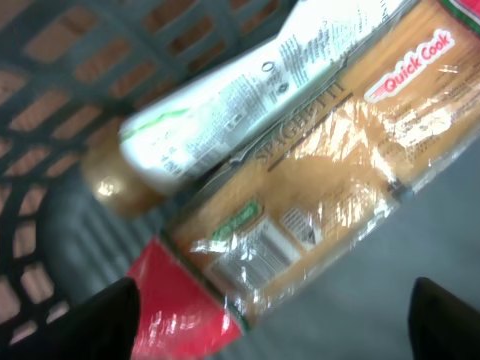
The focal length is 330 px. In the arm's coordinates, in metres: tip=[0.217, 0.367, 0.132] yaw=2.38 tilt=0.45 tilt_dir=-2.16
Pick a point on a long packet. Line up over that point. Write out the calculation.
Long packet: at (306, 190)
Where the gripper would land: (278, 247)
Error right in the picture ~ 0.014 m
Error up in the picture ~ 0.029 m
Picture right, in the arm's axes = (cos(yaw), sin(yaw)) = (cos(2.38), sin(2.38)) = (-0.724, 0.690)
Picture up, in the arm's axes = (-sin(yaw), cos(yaw)) = (-0.690, -0.724)
Move = error right * picture right + error up * picture up = 0.014 * (-0.724, 0.690) + 0.029 * (-0.690, -0.724) = (-0.030, -0.011) m
Goal = tip + move = (0.217, 0.367) + (-0.030, -0.011) = (0.187, 0.356) m
Length of the move = sqrt((-0.030)**2 + (-0.011)**2) = 0.032 m
Already lined up (within 0.02 m)? 0.032 >= 0.02, so no
